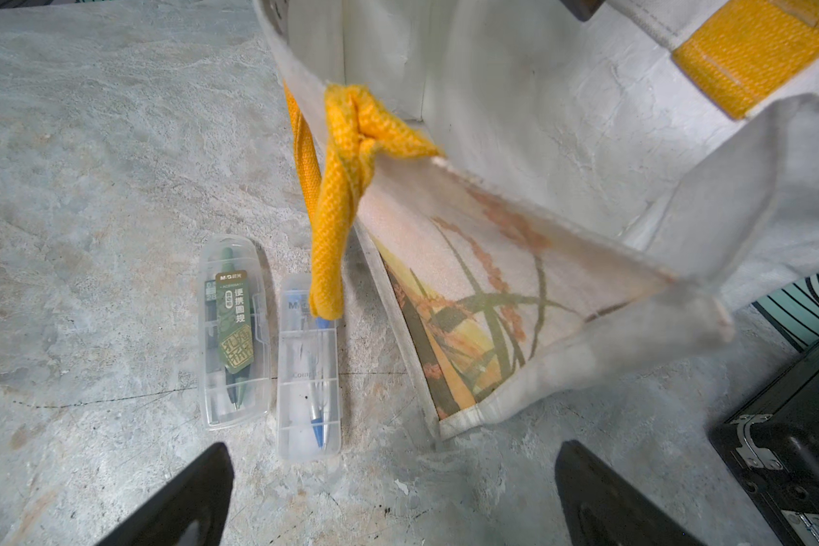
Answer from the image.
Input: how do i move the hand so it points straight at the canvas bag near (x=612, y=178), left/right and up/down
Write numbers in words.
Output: Right by twelve centimetres; up by five centimetres
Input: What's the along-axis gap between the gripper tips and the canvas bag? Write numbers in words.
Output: Twelve centimetres
